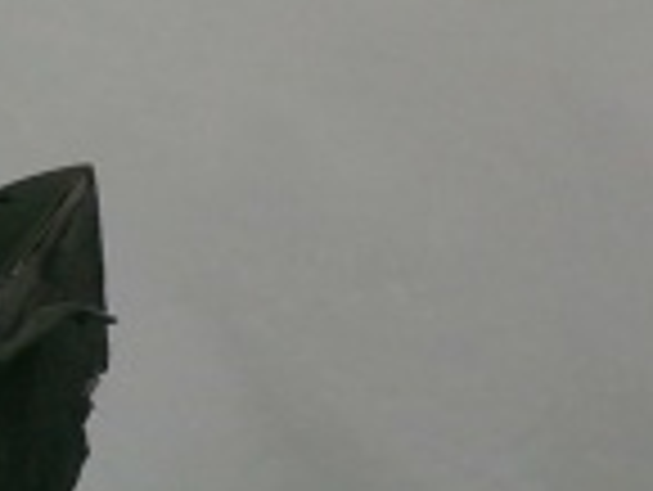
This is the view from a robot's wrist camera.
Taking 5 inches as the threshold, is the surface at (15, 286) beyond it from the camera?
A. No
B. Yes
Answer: A
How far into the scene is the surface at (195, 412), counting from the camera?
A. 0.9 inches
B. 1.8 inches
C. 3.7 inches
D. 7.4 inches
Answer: D
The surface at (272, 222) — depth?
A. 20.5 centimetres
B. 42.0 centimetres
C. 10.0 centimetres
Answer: A
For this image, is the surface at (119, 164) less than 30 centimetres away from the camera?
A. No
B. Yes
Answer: B
